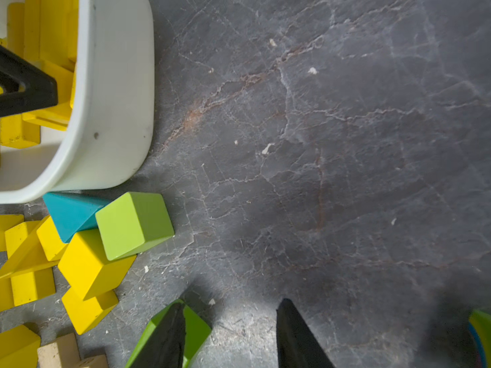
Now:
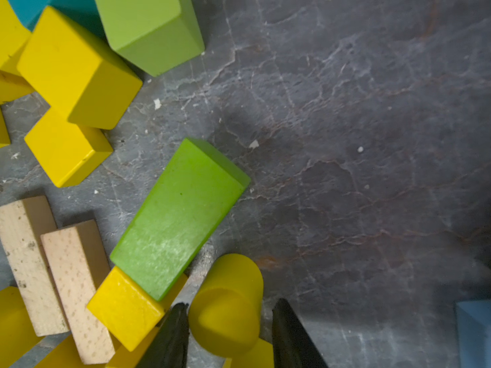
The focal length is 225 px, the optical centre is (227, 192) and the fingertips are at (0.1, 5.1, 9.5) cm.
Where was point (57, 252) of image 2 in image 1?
out of view
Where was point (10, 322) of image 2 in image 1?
out of view
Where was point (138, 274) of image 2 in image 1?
out of view
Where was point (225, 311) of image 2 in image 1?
out of view
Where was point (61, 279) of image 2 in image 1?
out of view
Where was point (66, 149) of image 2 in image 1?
[85, 312]
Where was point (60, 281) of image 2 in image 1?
out of view
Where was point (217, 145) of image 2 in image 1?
[187, 301]
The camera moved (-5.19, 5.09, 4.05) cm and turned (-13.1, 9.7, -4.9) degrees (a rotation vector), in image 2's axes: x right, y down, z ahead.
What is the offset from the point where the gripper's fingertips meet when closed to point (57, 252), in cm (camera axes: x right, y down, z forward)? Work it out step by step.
Match in image 1: out of view, so can't triangulate
Depth ≈ 12.3 cm
Right of the camera ≈ -9.4 cm
Down from the camera ≈ 3.1 cm
From the fingertips = (right, down, depth) - fingertips = (-9.4, 3.1, 12.3) - (0.1, 5.1, 9.5) = (-9.5, -2.0, 2.8) cm
If I closed now, would that point be between the fingertips? no
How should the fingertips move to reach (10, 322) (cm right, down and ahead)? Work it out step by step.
Match in image 1: out of view, so can't triangulate
Depth ≈ 12.8 cm
Right of the camera ≈ -12.4 cm
Down from the camera ≈ 6.9 cm
From the fingertips = (right, down, depth) - fingertips = (-12.4, 6.9, 12.8) - (0.1, 5.1, 9.5) = (-12.5, 1.8, 3.3) cm
If I closed now, would that point be between the fingertips? no
